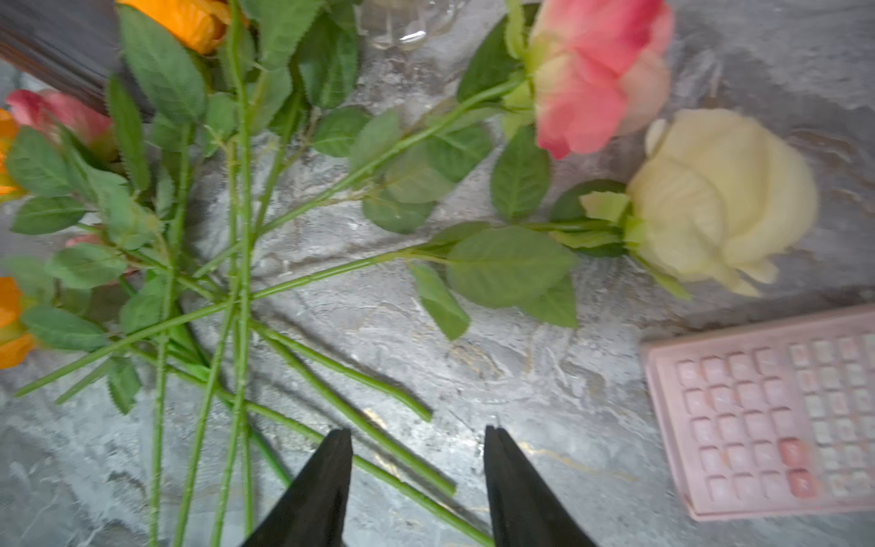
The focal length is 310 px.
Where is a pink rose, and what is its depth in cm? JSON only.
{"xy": [597, 42], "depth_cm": 13.0}
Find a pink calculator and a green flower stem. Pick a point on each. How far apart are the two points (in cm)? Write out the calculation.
Pink calculator: pixel (764, 394), depth: about 14.5 cm
Green flower stem: pixel (420, 468), depth: about 19.7 cm
Offset in the image plane: about 17.5 cm
Depth offset = 19.7 - 14.5 = 5.2 cm
Total distance = sqrt(offset in the image plane^2 + depth offset^2) = sqrt(17.5^2 + 5.2^2) = 18.3 cm
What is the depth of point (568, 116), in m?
0.150
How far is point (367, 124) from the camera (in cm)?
19.9
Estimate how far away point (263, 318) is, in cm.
23.0
